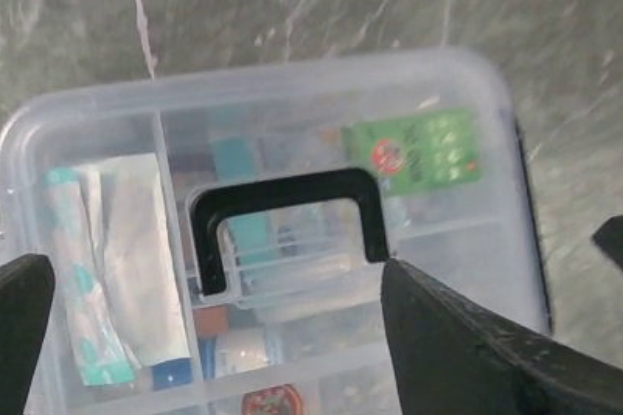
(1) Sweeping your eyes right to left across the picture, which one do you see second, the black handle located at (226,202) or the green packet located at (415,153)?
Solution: the black handle
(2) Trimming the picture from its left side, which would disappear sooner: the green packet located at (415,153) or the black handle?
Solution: the black handle
